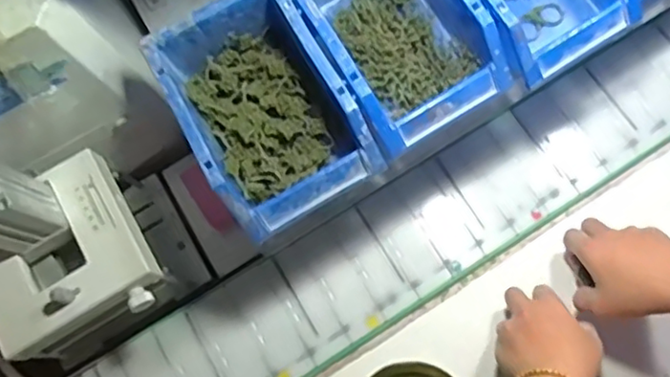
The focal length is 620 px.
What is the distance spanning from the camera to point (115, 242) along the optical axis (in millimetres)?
546

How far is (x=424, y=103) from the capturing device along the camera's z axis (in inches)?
20.48

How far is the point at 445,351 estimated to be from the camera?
1.928 ft

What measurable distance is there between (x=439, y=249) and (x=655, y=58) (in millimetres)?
310

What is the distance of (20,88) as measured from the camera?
1.602ft

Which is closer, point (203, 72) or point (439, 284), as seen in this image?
point (203, 72)

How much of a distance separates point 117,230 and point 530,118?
1.331 ft

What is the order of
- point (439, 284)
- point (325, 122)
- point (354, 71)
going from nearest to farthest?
point (354, 71) < point (325, 122) < point (439, 284)

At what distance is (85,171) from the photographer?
56.6 centimetres

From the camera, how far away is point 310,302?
614 mm

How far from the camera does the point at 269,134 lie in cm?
52.2

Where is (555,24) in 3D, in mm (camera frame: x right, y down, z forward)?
(202, -150, 544)

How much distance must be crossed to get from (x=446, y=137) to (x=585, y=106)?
186 millimetres

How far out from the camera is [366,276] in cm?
61.3

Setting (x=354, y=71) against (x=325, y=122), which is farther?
(x=325, y=122)

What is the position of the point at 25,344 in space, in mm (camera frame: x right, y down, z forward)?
(-238, 120, 528)

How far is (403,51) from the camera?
531 millimetres

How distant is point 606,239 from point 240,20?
1.196ft

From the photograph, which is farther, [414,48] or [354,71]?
[414,48]

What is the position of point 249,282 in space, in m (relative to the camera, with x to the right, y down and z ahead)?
(-0.080, 0.091, 0.626)

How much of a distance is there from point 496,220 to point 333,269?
168 mm

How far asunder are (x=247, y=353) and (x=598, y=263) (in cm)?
33.2

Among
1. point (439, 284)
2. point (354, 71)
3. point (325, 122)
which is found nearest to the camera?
point (354, 71)
